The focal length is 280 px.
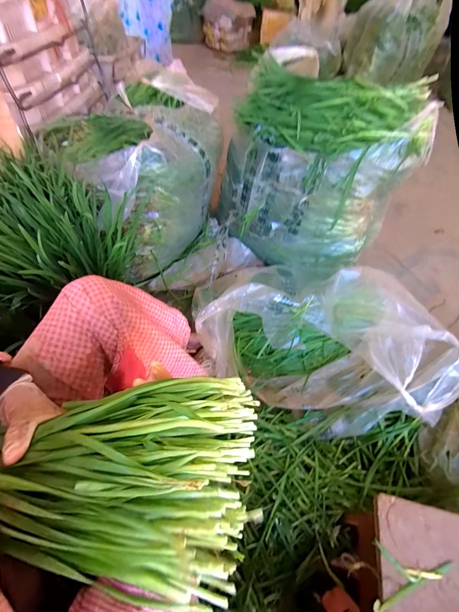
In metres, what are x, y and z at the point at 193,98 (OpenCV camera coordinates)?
(-0.099, -0.575, 0.771)

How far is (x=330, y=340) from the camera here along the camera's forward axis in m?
0.75

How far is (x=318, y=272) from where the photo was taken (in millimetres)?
902

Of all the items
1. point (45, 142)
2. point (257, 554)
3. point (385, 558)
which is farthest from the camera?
point (45, 142)

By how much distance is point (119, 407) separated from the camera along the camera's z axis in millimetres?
272

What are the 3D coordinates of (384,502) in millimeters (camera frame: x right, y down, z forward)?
(235, 298, 421)

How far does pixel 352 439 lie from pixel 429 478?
0.487ft

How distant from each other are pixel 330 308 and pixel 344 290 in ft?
0.20

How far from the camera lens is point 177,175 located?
0.67 metres

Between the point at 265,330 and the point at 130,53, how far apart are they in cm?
142.8

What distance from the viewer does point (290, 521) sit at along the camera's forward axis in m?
0.55

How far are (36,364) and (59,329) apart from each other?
0.05m

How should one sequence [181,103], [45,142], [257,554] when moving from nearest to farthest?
[257,554] < [45,142] < [181,103]

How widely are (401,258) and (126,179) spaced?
100.1 centimetres

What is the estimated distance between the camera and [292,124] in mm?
687

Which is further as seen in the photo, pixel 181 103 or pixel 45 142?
pixel 181 103

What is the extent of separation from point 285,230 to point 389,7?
1739 mm

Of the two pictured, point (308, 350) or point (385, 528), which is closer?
point (385, 528)

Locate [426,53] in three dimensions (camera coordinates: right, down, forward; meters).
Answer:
(1.188, -1.523, 1.673)

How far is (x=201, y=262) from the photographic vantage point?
0.88 meters

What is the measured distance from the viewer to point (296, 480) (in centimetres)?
59.2

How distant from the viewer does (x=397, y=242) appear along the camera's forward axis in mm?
1107
